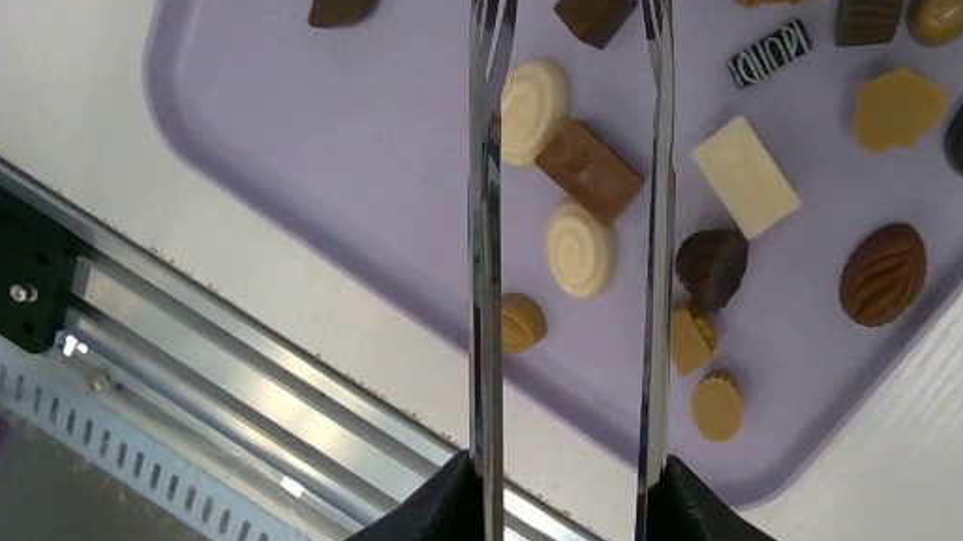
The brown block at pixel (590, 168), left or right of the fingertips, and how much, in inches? right by 0.2 inches
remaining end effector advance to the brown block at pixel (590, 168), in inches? 5.5 inches
